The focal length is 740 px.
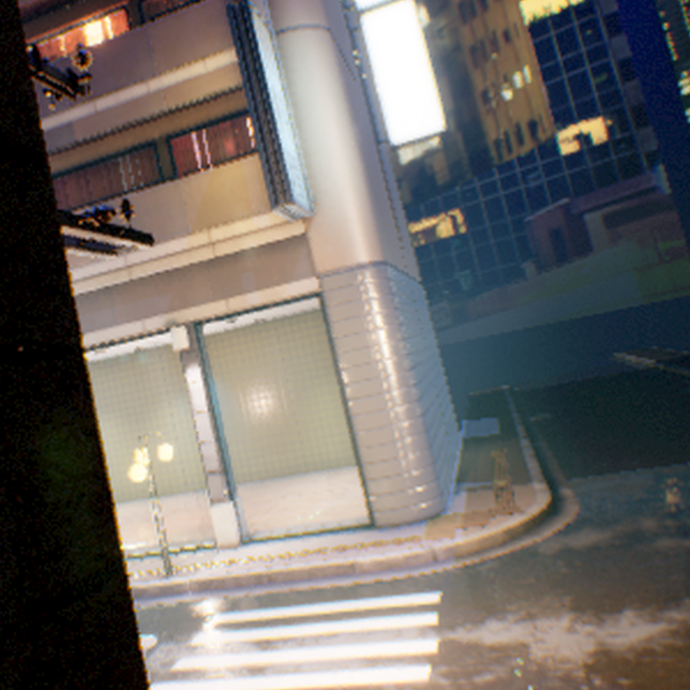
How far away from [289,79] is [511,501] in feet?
27.4

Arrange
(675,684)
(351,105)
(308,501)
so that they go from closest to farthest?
(675,684)
(351,105)
(308,501)

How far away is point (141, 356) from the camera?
71.5ft

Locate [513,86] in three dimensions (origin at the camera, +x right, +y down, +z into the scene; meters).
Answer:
(7.72, -12.44, 36.57)

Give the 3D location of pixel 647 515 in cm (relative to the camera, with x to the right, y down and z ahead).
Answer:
(431, 247, 1218)

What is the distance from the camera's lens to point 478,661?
8.03 meters

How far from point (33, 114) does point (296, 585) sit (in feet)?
35.8

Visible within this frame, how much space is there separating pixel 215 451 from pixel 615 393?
17.7 m

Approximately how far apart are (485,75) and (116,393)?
25.9m

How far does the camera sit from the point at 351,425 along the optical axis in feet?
43.3

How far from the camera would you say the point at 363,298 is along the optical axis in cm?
1318

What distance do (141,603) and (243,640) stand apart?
10.0ft

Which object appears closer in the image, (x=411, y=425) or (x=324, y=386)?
(x=411, y=425)

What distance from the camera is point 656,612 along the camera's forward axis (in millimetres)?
8601

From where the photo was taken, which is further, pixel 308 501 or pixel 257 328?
pixel 257 328

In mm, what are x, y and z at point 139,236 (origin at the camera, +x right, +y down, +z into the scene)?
(-1395, -733, 4773)

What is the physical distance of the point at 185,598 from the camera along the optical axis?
11.7m

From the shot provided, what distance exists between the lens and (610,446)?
711 inches

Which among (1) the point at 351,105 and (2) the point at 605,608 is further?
(1) the point at 351,105

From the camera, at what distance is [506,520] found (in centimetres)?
1240

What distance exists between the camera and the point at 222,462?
45.5ft

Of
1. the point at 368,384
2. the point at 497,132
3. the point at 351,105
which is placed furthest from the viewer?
the point at 497,132

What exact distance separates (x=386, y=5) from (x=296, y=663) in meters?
14.9
